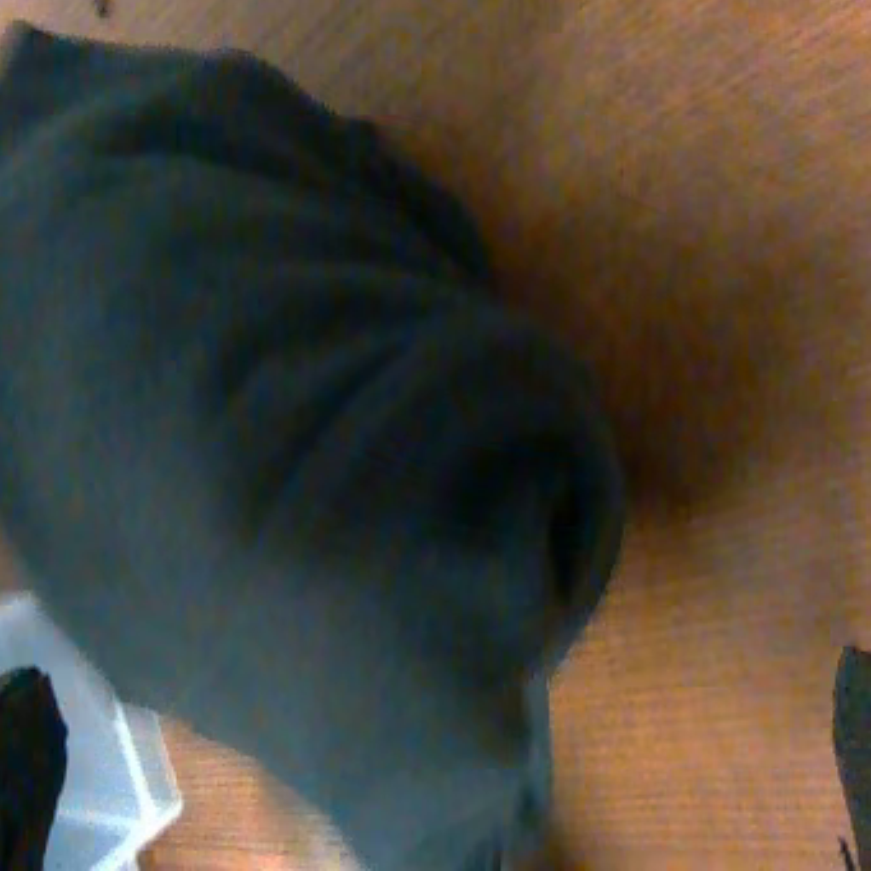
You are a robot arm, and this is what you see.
What forward advance puts the fingertips level with the dark cloth at (x=282, y=440)? 1.2 centimetres
Left or right: where is the dark cloth at (x=282, y=440) relative to the jaws? Left
